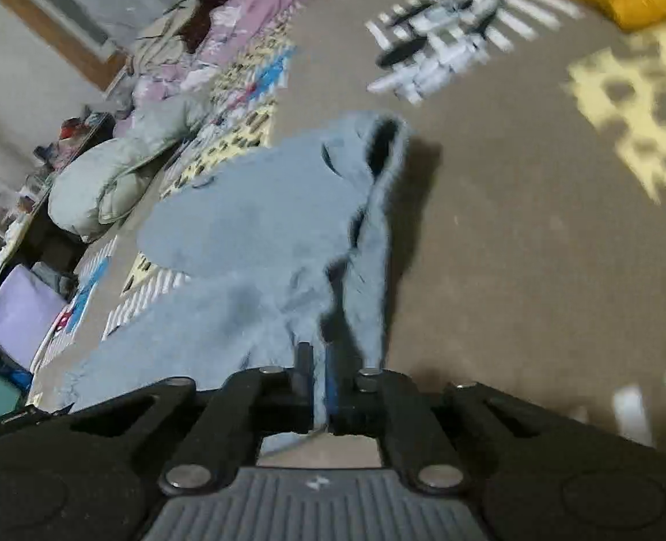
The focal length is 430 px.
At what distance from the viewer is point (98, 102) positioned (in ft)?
5.78

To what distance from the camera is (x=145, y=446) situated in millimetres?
64

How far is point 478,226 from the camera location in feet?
0.73

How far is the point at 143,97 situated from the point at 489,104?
1.42 meters

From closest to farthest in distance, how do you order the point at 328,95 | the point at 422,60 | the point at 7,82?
the point at 422,60 < the point at 328,95 < the point at 7,82

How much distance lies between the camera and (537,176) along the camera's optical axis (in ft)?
0.69

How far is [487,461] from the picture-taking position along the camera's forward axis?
64 mm

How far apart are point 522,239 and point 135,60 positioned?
1.65 metres

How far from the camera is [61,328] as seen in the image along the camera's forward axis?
77.5 cm

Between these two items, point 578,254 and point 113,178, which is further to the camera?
point 113,178

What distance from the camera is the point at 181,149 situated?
2.958ft

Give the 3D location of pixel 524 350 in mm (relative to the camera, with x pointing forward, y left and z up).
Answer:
(168, -82, -35)

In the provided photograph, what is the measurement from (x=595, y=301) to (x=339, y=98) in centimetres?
36.6

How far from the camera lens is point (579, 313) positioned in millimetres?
158

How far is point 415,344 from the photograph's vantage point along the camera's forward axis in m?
0.21

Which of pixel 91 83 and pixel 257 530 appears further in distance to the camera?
pixel 91 83

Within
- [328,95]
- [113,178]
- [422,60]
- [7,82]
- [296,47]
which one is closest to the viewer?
[422,60]

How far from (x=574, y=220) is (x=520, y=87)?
5.06 inches

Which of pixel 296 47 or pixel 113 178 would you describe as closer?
pixel 296 47

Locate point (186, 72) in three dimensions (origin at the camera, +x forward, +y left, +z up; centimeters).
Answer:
(126.9, 48.8, 66.4)

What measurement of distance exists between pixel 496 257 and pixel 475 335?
0.138 feet

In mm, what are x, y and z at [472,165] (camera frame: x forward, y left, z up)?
(253, -88, 65)

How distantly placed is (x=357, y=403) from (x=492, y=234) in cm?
15.2
